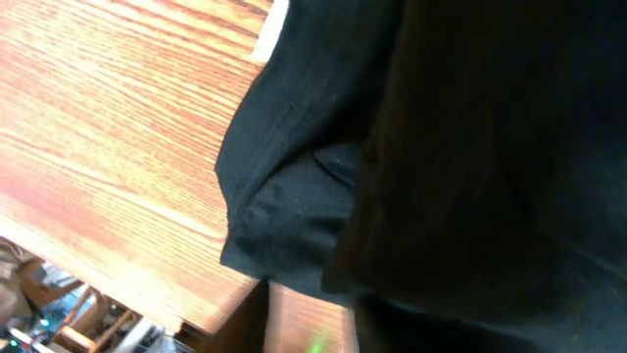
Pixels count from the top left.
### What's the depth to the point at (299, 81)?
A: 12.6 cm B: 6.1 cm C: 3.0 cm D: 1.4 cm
A

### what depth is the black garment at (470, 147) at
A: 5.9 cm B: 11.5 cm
B

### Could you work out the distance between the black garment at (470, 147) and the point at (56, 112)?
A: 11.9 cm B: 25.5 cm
B

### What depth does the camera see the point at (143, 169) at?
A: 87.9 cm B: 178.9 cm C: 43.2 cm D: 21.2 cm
D

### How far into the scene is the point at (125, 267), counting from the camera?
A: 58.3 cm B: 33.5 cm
B

